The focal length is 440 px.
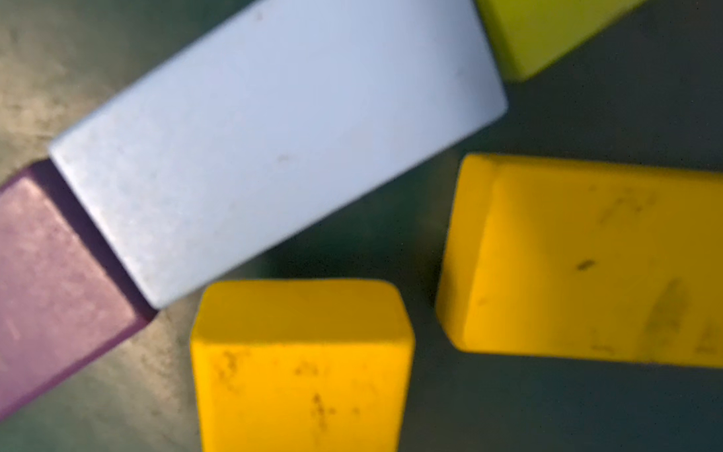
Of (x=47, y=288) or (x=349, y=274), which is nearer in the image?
(x=47, y=288)

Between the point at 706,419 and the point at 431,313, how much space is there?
6.5 centimetres

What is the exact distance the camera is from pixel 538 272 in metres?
0.079

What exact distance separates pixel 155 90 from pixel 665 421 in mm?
118

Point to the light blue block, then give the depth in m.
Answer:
[271,108], 0.063 m

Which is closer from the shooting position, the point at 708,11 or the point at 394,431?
the point at 394,431

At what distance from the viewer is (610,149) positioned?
8.8 centimetres

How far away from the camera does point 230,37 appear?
0.201ft

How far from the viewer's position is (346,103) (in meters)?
0.065

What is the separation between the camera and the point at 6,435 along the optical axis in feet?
0.264

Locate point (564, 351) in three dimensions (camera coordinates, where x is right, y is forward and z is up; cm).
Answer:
(3.4, 8.3, -2.1)

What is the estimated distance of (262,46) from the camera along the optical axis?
62 millimetres

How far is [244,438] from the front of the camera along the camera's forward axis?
0.200 feet

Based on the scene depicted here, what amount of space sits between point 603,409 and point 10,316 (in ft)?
0.382

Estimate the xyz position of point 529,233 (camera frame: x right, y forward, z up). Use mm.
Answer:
(26, 77, -2)

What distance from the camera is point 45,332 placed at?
2.53 inches
